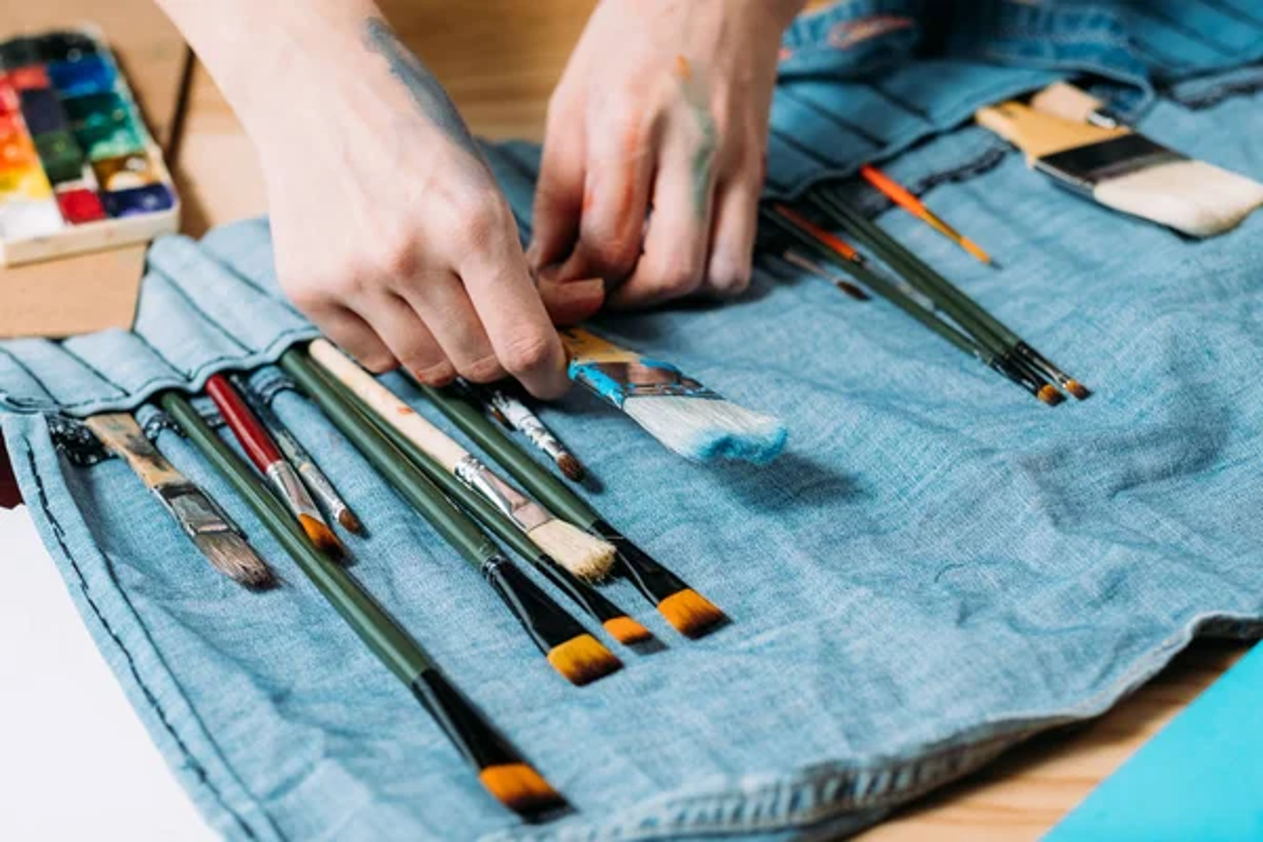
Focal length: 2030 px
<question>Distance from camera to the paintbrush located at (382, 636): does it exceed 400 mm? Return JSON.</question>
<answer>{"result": true}</answer>
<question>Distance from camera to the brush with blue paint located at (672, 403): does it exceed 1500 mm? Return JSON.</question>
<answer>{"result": false}</answer>
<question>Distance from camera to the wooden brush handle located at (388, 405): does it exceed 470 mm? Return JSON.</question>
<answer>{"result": true}</answer>
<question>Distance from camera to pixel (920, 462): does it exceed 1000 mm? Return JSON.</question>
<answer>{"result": false}</answer>
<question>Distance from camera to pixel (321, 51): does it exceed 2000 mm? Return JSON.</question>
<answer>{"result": false}</answer>
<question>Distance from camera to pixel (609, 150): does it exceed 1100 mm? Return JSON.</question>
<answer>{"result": false}</answer>
